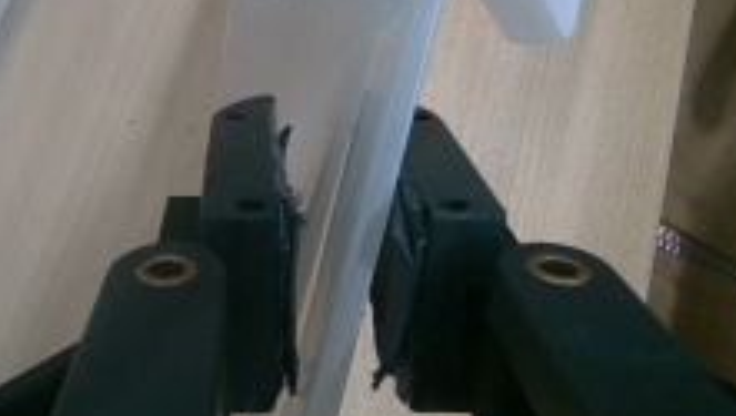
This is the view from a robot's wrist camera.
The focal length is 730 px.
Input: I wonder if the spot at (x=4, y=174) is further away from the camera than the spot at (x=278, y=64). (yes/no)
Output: Yes
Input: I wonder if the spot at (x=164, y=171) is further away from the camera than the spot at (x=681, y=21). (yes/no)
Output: No
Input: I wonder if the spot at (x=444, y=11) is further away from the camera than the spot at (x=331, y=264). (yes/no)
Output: Yes
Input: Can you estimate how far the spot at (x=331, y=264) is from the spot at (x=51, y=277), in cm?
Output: 10.8
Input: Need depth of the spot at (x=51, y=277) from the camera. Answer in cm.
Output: 16.1
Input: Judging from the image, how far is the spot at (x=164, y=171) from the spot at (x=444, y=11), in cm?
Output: 8.6
